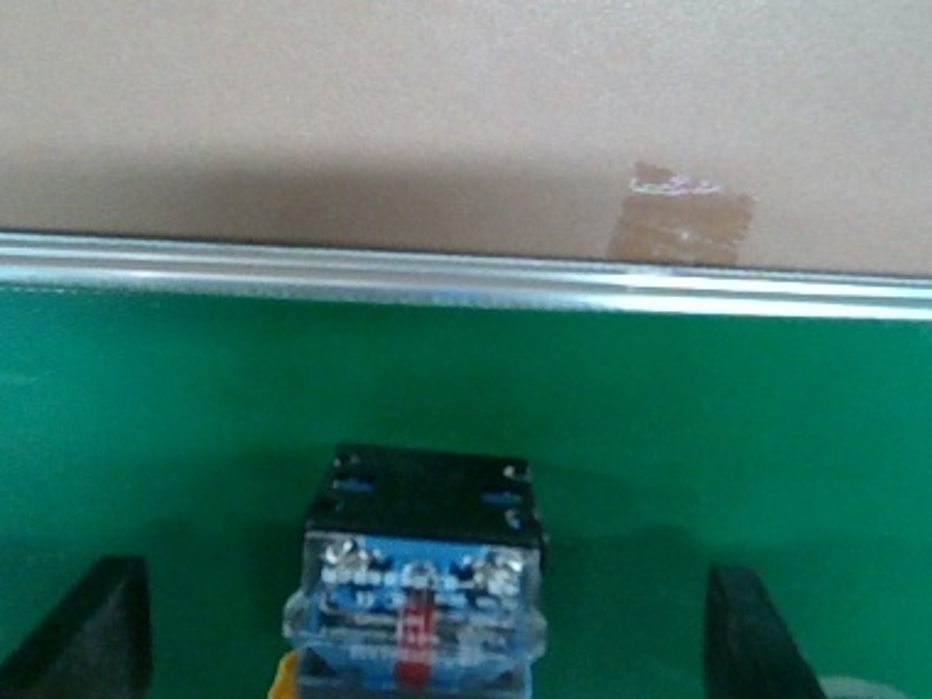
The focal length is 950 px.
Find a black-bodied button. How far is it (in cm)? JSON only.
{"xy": [418, 616], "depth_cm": 12.7}
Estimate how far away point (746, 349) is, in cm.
15.1
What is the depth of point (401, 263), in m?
0.160
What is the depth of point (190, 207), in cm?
22.1
